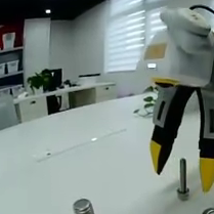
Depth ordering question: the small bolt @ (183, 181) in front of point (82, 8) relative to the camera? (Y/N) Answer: Y
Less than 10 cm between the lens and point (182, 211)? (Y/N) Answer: N
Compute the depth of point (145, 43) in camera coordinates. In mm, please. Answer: 3871 mm
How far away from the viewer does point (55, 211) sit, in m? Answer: 0.295 m
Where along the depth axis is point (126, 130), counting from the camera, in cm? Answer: 67.2 cm
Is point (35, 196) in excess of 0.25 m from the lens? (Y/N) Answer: Y
